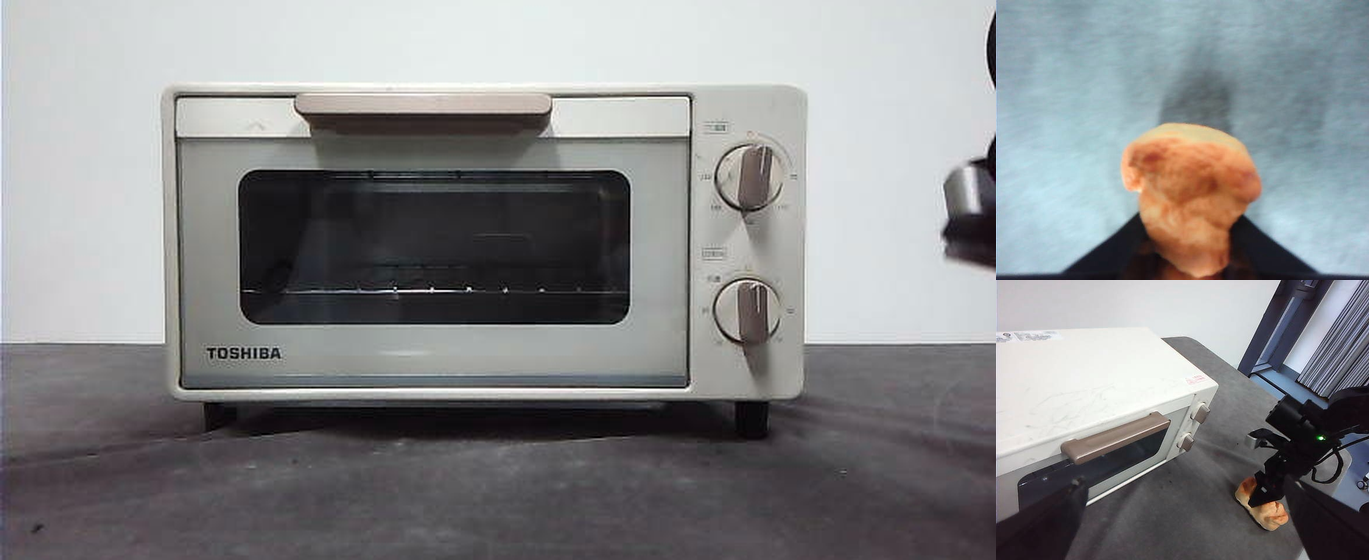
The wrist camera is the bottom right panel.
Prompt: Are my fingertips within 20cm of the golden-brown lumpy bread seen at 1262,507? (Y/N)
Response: N.

